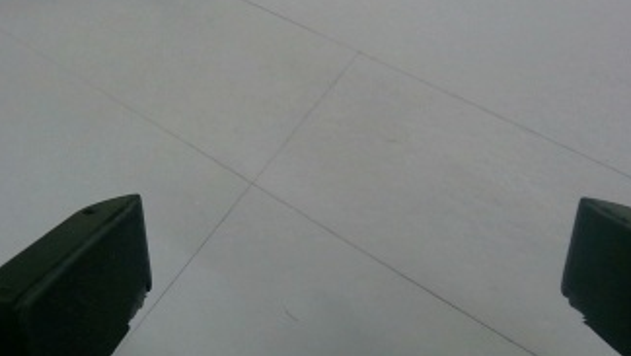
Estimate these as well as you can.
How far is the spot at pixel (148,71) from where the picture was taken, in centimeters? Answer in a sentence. Looking through the camera, the spot at pixel (148,71) is about 22.6cm away.
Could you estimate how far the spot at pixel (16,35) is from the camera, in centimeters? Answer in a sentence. The camera is separated from the spot at pixel (16,35) by 24.2cm.
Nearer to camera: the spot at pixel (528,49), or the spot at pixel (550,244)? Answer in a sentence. Checking the spot at pixel (528,49) against the spot at pixel (550,244), the one with less depth is the spot at pixel (550,244).
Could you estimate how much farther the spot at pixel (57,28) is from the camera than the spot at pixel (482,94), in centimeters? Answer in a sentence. The offset in depth of the spot at pixel (57,28) relative to the spot at pixel (482,94) is 3.4cm.
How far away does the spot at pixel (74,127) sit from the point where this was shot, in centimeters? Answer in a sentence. The depth of the spot at pixel (74,127) is 21.1cm.
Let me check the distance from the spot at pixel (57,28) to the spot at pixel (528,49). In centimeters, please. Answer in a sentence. The distance of the spot at pixel (57,28) from the spot at pixel (528,49) is about 26.1cm.
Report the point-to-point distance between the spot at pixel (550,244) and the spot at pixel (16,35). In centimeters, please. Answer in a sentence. The spot at pixel (550,244) and the spot at pixel (16,35) sit about 29.8cm from each other.
